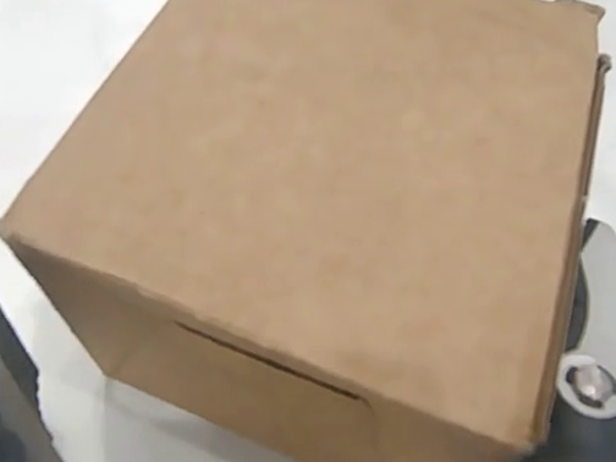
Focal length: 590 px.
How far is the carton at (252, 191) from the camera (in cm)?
9.4
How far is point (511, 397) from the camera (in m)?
0.08
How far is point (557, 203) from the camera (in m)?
0.09
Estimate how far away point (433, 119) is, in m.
0.10
